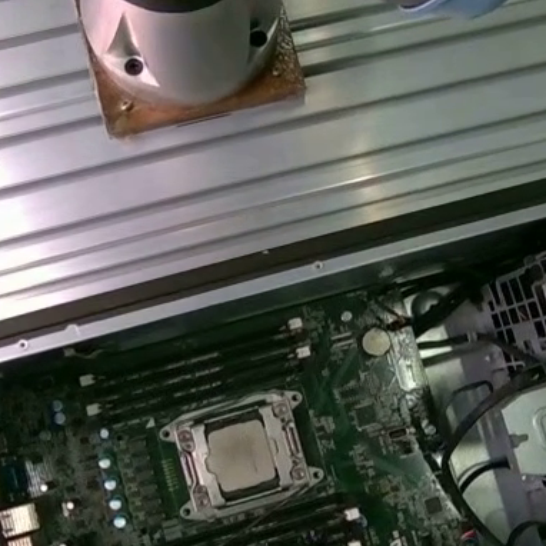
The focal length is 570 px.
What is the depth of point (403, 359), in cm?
41.3
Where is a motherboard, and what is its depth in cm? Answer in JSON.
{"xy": [142, 458], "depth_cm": 39.3}
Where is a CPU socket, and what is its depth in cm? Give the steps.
Position in the image: (240, 450)
Edges: (184, 471), (299, 439)
Span in pixels = √((299 - 184)² + (471 - 439)²) = 119 px
Actual span ≈ 8.3 cm
Depth = focal length · actual span / span in pixels = 570 · 8.3 / 119 = 39.8 cm
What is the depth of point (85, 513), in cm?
39.3
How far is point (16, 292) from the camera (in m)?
0.430
